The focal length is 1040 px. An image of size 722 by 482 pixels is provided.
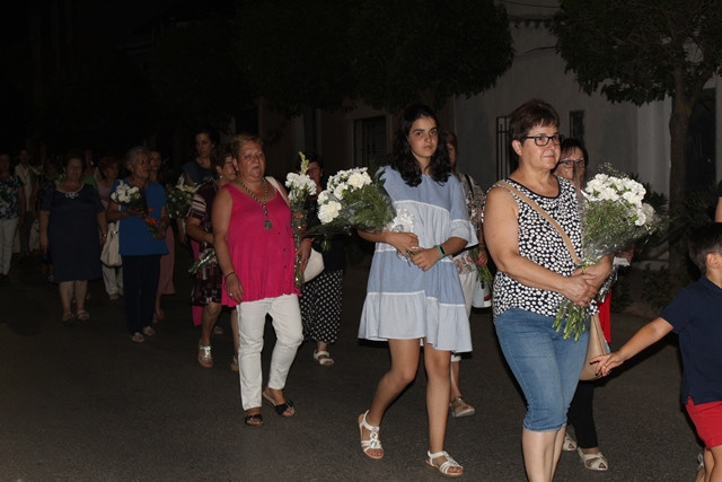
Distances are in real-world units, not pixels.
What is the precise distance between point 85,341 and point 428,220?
5.95 m

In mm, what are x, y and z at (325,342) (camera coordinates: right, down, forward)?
(-331, 946, 9664)

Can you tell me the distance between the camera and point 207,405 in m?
8.02

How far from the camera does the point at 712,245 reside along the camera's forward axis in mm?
4922

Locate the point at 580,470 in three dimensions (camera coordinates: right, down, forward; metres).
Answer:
(1.32, 1.38, 6.24)

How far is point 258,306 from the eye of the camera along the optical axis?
24.3 feet

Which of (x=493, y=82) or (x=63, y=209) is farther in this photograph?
(x=493, y=82)

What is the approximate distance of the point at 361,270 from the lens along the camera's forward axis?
16.5 metres

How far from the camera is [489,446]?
6.78 m

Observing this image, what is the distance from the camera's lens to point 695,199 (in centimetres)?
1171

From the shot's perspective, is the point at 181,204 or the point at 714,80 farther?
the point at 714,80

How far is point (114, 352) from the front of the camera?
1027cm

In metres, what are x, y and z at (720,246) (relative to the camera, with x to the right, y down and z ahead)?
(1.70, 0.03, 4.90)

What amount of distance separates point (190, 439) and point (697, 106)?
11.0 meters

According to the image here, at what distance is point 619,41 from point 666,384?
5274 millimetres

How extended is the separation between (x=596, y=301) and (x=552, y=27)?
347 inches

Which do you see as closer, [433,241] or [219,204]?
[433,241]

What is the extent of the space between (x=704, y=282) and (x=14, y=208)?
43.5ft

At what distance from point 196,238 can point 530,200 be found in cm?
447

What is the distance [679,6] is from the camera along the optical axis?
1147cm

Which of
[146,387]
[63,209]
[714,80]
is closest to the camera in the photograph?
[146,387]

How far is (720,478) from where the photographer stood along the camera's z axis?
15.7 feet

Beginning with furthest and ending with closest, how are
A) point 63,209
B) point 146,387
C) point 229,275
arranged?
1. point 63,209
2. point 146,387
3. point 229,275
